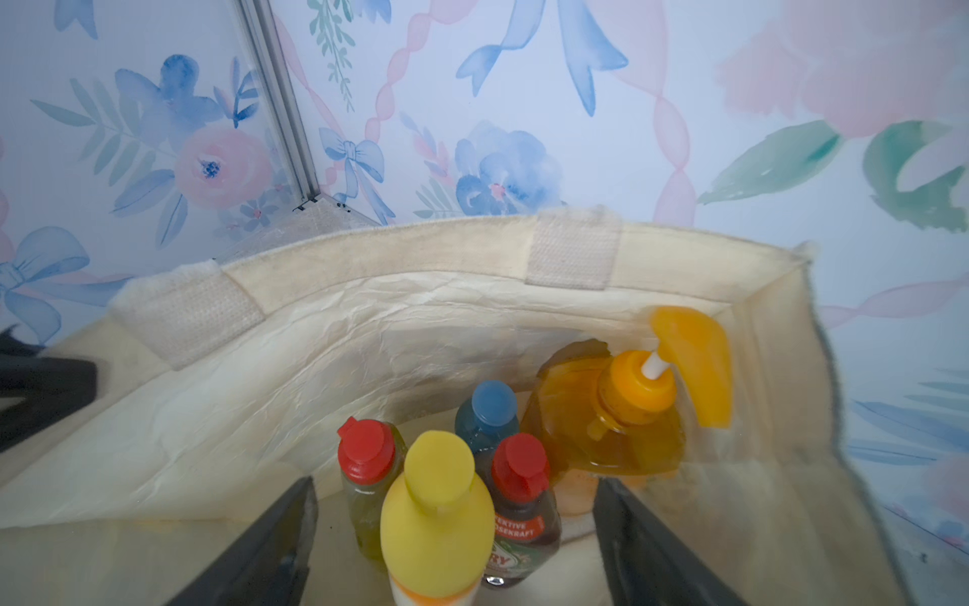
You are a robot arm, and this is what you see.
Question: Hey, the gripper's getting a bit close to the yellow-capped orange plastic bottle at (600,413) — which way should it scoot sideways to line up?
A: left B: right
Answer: B

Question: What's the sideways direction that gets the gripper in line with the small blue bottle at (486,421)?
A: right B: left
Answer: A

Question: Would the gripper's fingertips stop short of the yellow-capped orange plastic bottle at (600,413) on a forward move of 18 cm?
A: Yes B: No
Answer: B

